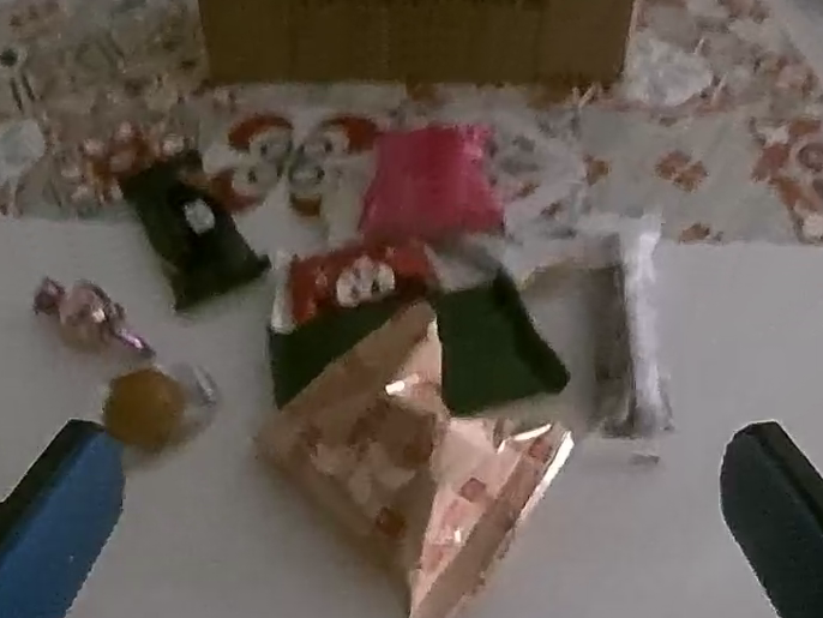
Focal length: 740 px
Operator: What depth does the camera see the dark green packet at x=497, y=348 at?
Robot: Around 23.8 cm
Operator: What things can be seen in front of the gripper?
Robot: There are several wrapped packets in pink, red, dark green, black, silver and shiny copper-pink, two small wrapped sweets, and a brown cardboard box at the back.
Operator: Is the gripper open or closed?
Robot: It is open.
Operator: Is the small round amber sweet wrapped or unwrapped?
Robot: It looks wrapped in a clear wrapper.
